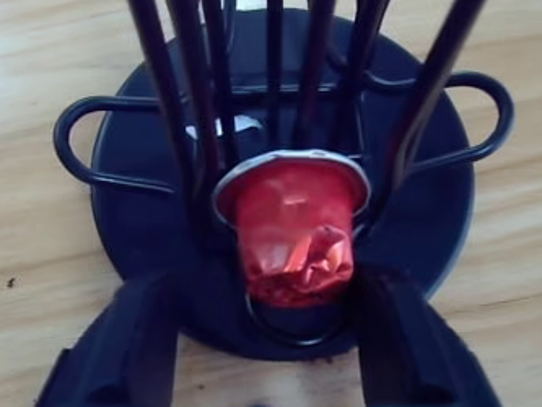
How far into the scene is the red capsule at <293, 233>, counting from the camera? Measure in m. 0.104 m
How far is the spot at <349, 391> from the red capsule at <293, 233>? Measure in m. 0.053 m
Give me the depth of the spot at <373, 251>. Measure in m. 0.136 m
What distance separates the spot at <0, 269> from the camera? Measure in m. 0.138 m
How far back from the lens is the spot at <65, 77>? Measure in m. 0.167 m
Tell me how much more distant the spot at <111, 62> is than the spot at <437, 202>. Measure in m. 0.026 m
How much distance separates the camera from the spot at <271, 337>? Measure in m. 0.125 m
